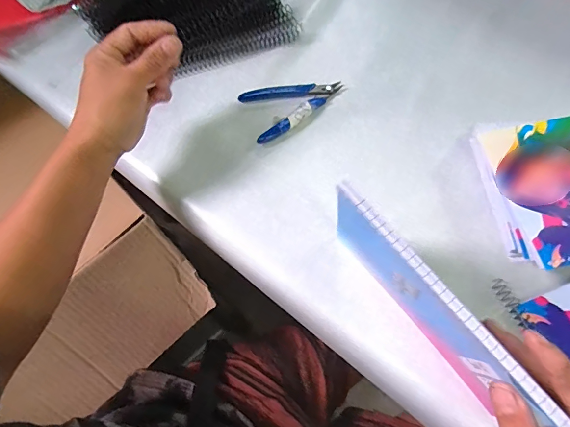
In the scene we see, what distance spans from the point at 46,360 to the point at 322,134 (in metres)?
0.442

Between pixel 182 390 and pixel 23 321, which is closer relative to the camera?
pixel 23 321

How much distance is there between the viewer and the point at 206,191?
1.310ft

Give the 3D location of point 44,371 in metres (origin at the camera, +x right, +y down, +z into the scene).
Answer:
(-0.302, 0.199, 0.475)

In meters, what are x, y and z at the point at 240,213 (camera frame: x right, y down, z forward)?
(-0.045, 0.000, 0.386)

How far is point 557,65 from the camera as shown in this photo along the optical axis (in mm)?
466

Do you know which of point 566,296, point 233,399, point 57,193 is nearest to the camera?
point 57,193

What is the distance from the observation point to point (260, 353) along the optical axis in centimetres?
47.1

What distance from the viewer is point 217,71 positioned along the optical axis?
1.529ft

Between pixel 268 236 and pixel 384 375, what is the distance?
0.537 ft

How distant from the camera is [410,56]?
47.2 centimetres

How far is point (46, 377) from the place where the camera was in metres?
0.476

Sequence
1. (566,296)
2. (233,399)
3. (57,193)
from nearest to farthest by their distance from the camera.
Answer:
1. (57,193)
2. (566,296)
3. (233,399)

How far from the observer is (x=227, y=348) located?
46.5 cm

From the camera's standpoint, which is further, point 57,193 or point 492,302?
point 492,302

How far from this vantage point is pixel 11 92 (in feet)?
2.056

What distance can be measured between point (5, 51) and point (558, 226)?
0.655 m

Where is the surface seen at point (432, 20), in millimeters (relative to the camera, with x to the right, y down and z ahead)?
(195, -256, 500)

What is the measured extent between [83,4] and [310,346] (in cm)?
53.3

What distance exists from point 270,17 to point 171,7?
123mm

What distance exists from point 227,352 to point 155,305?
0.467 feet

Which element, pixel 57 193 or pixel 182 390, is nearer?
pixel 57 193

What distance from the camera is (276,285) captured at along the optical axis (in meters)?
0.361
